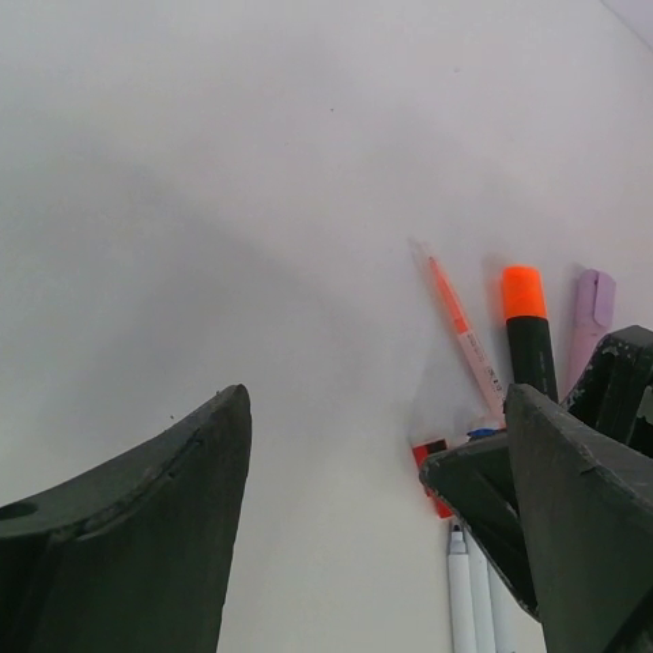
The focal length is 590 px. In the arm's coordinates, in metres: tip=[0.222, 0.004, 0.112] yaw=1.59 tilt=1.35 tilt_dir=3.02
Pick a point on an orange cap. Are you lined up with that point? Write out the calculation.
Orange cap: pixel (521, 285)
Where the gripper would land, going straight down: (244, 472)
Gap right in the image: about 0.148 m
Gap up in the image: about 0.118 m
Image right, in the arm's axes = (cos(yaw), sin(yaw)) = (cos(1.59), sin(1.59)) = (-0.019, 1.000)
Image up, in the arm's axes = (-sin(yaw), cos(yaw)) = (-1.000, -0.019)
Move = gap right * image right + gap up * image up = 0.148 * (-0.019, 1.000) + 0.118 * (-1.000, -0.019) = (-0.121, 0.146) m
New position = tip + move = (0.222, 0.004) + (-0.121, 0.146) = (0.101, 0.150) m
Distance to move = sqrt((-0.121)^2 + 0.146^2) = 0.190 m
Lined up (within 0.02 m)? 0.190 >= 0.02, so no
